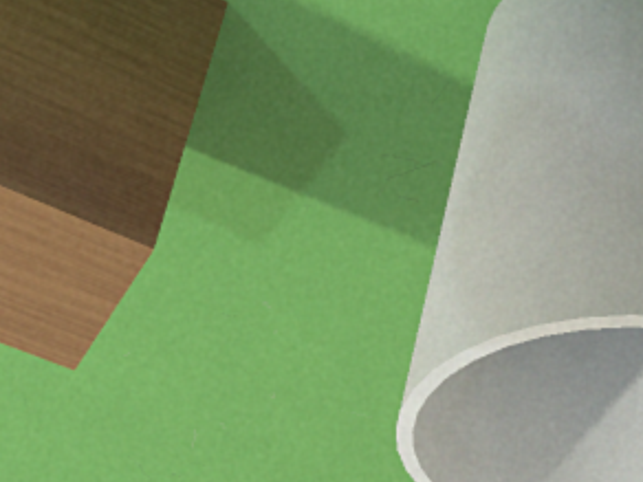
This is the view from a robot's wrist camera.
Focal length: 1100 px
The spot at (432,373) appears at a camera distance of 18.5 cm.
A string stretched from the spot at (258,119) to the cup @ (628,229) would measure 14.4 cm.
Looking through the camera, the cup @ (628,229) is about 18.0 cm away.
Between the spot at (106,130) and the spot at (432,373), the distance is 9.2 cm.
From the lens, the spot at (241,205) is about 33.0 cm away.
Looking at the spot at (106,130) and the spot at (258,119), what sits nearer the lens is the spot at (106,130).
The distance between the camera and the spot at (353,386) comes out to 39.8 cm.
